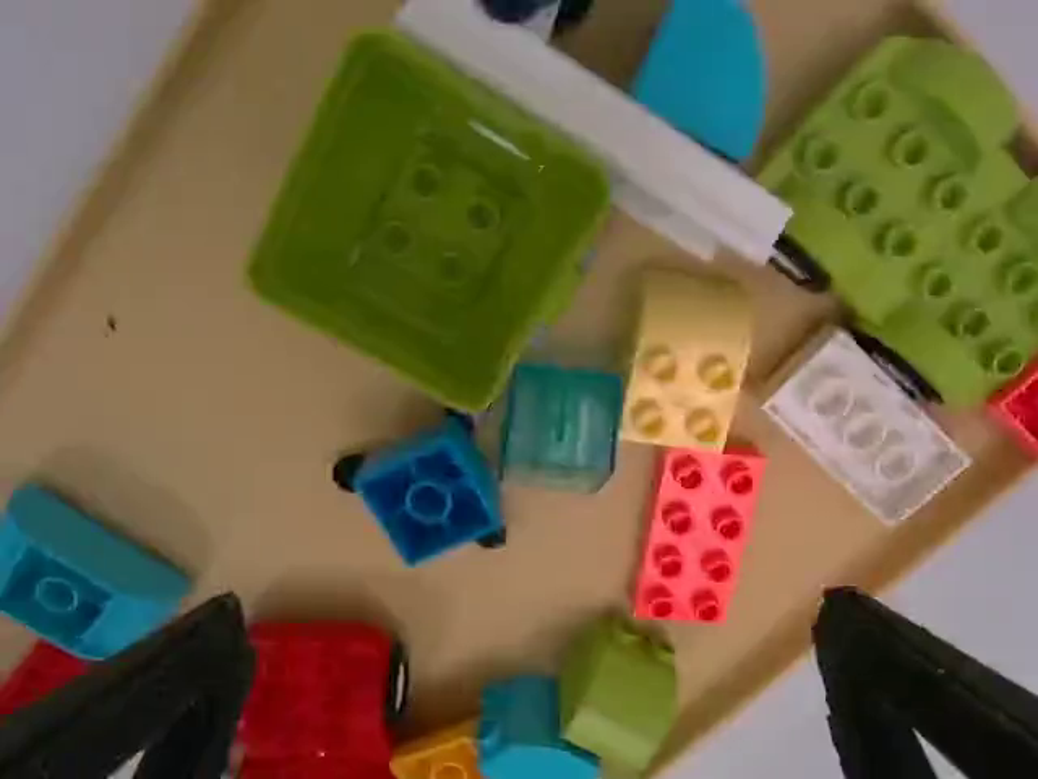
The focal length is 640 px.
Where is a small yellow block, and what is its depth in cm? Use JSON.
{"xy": [690, 357], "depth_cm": 18.0}
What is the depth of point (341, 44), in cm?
17.2
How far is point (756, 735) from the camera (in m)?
0.25
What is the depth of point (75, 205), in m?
0.18
